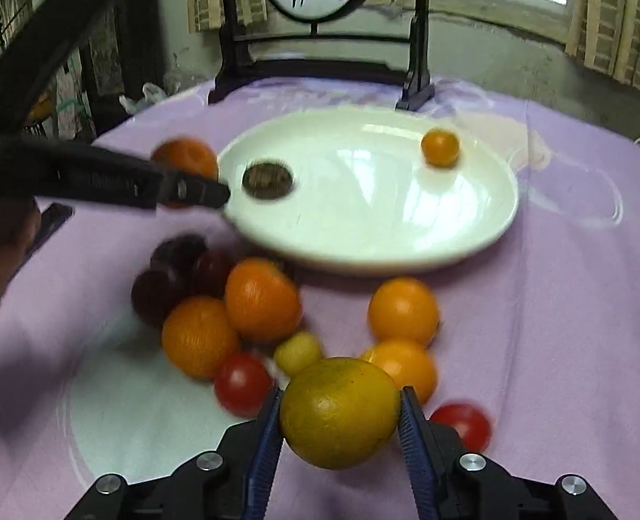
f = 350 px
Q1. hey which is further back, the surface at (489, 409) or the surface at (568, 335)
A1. The surface at (568, 335)

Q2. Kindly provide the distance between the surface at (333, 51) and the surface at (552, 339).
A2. 120.9 cm

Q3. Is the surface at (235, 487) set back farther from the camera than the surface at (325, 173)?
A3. No

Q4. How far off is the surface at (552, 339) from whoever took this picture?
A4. 17.6 cm

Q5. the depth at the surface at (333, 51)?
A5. 108.3 cm

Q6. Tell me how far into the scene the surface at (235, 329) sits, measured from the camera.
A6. 17.4 cm

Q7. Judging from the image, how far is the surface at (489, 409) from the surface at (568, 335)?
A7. 8.0 cm

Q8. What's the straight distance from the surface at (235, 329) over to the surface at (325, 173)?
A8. 19.1 cm

